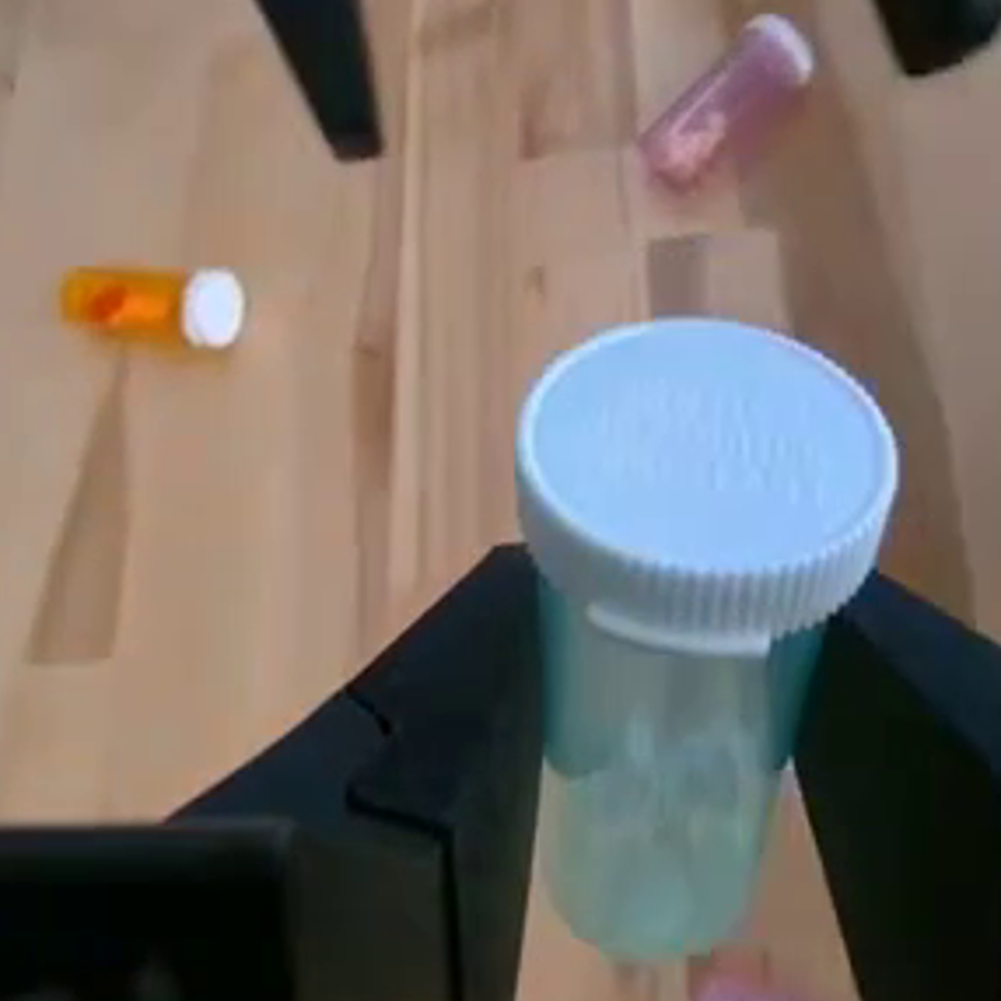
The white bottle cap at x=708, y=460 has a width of 3 cm.
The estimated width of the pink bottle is 3 cm.
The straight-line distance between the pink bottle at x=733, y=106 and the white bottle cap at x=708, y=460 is 33 cm.
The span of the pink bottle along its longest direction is 7 cm.
